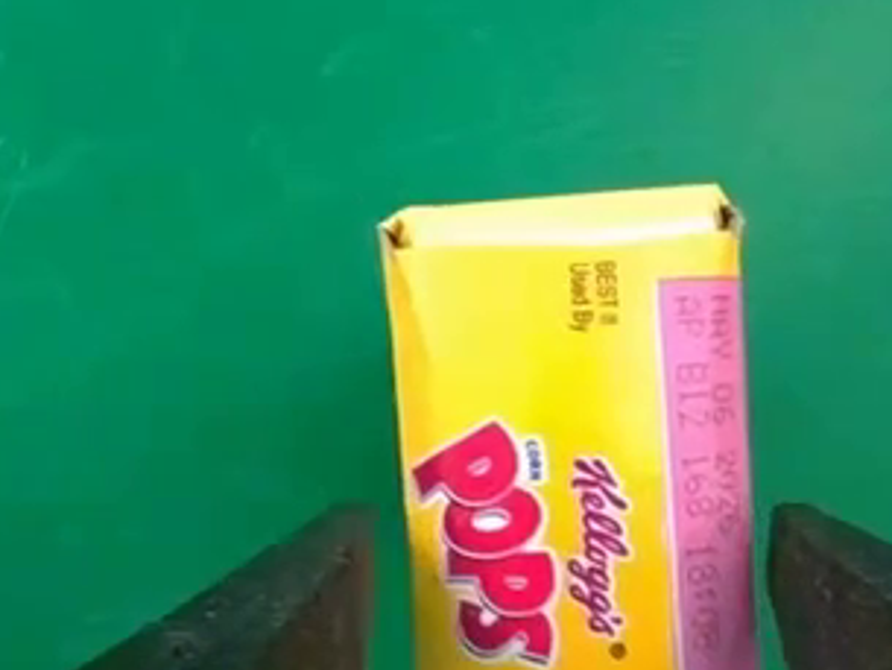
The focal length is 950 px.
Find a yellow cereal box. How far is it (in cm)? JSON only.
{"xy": [560, 294], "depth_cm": 9.9}
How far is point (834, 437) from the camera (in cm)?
23.5
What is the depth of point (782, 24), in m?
0.232
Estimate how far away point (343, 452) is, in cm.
22.6
